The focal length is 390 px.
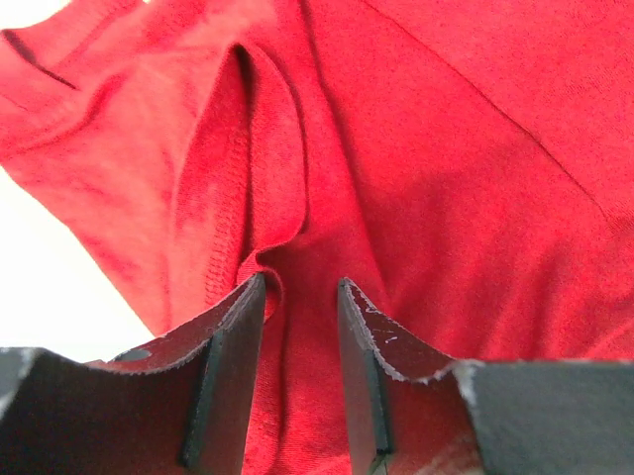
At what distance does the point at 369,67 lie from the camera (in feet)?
0.488

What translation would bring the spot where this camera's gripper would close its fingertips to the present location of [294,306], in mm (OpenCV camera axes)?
(-3, 10, 10)

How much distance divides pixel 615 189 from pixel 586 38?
55 millimetres

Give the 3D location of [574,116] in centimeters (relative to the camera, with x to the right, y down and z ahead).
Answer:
(9.5, -4.6, 14.1)

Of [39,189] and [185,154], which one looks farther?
[39,189]

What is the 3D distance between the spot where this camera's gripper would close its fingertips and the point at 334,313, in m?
0.022

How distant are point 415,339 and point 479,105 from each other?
102 mm

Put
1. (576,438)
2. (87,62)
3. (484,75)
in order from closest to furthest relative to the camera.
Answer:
(576,438), (484,75), (87,62)

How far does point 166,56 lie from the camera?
154 millimetres

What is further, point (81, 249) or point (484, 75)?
point (81, 249)

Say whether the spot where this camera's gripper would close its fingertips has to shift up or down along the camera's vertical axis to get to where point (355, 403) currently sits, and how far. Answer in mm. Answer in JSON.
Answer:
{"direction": "down", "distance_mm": 20}

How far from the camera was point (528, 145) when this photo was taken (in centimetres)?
14.5

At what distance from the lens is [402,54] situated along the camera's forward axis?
0.147 metres

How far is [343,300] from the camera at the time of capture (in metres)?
0.126

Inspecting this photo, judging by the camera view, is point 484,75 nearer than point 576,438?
No

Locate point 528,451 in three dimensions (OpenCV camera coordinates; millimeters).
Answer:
(16, 16, 29)

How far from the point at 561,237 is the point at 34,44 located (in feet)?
0.783

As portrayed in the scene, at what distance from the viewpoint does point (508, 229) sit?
0.491ft

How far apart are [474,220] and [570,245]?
0.037 metres

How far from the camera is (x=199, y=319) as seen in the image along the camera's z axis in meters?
0.099

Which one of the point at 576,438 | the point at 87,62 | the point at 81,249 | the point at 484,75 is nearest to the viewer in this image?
the point at 576,438

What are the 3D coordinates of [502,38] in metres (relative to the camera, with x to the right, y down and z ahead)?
(0.069, -0.075, 0.141)

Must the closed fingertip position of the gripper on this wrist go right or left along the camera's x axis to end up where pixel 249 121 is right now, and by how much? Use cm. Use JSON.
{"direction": "left", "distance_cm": 2.0}

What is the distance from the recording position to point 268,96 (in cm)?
14.7

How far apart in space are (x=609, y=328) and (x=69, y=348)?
0.811 ft

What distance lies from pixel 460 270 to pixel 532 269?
2.7cm

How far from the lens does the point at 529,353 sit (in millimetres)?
152
